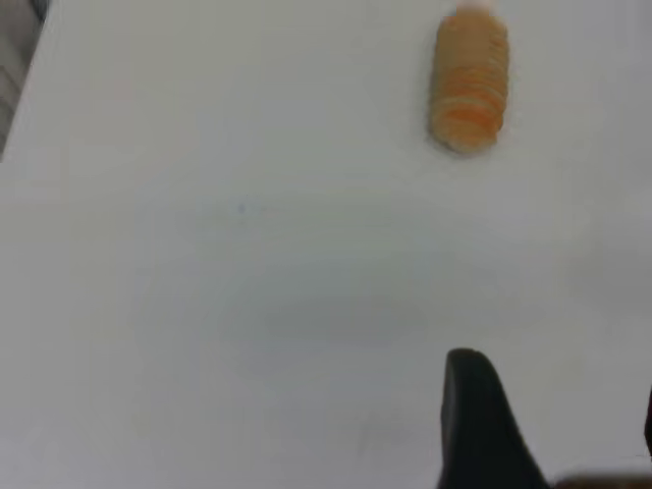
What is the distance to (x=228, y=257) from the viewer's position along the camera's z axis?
49.7 centimetres

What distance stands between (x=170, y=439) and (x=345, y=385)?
0.125 metres

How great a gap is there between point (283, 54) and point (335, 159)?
0.435ft

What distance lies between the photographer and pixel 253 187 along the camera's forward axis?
0.528 metres

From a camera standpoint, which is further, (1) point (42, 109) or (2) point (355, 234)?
(1) point (42, 109)

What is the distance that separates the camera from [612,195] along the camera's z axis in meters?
0.517

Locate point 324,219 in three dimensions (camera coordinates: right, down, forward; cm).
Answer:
(-0.7, -2.7, 51.2)

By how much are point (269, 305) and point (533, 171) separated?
249 mm

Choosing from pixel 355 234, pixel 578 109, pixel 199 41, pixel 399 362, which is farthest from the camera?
pixel 199 41

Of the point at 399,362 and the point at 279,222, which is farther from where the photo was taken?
the point at 279,222

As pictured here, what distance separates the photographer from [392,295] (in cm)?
47.7

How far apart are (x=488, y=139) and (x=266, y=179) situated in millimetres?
188

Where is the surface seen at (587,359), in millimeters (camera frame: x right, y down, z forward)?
(182, 77, 451)

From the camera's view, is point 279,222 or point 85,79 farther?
point 85,79

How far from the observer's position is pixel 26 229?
1.684 feet

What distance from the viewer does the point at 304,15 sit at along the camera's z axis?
622 mm

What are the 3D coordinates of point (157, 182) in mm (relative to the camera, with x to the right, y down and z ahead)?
(-149, -59, 532)

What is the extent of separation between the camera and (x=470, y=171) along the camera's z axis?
532 millimetres

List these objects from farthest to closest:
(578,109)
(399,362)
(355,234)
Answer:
(578,109) → (355,234) → (399,362)

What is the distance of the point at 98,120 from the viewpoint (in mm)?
566

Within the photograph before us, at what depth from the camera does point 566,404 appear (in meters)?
0.435

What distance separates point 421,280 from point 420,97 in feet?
0.611

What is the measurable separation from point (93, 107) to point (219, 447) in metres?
0.334
